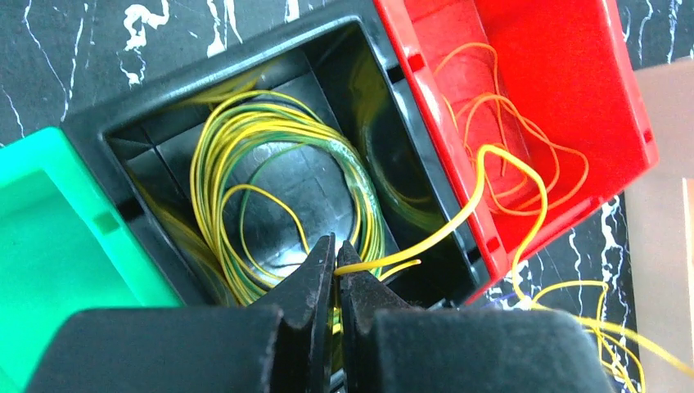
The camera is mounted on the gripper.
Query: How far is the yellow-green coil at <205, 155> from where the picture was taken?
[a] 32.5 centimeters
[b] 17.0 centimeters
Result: [b] 17.0 centimeters
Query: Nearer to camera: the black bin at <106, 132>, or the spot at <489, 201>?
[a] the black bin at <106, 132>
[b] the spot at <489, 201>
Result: [a] the black bin at <106, 132>
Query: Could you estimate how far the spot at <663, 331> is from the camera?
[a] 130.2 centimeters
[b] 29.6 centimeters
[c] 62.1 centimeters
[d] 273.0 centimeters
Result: [b] 29.6 centimeters
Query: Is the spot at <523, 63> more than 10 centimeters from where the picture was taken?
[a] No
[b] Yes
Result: [b] Yes
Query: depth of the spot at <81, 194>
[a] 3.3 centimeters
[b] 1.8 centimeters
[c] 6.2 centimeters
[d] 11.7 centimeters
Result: [d] 11.7 centimeters
